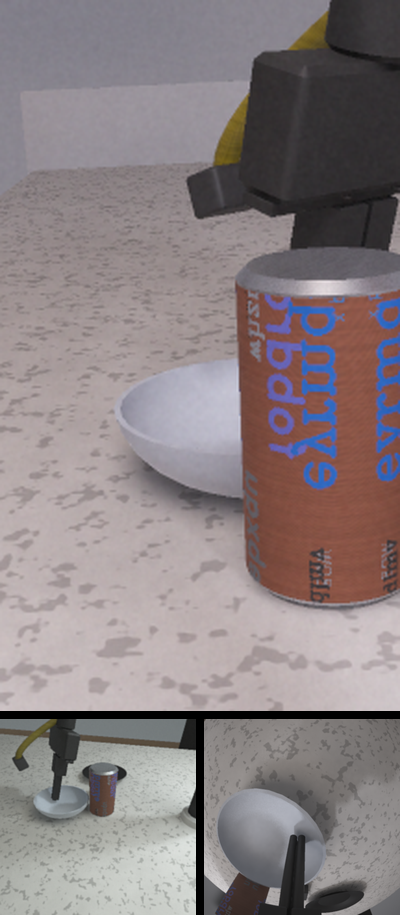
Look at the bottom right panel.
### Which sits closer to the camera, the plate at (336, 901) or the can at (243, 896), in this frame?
The can

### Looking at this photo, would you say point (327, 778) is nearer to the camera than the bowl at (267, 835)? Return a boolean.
True

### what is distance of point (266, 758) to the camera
Approx. 4 inches

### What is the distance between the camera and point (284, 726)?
Approx. 3 inches

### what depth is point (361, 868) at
Approx. 6 inches

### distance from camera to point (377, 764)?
Approx. 3 inches

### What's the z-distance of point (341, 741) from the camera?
Approx. 3 inches

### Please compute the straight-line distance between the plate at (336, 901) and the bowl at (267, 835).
Approx. 10 inches

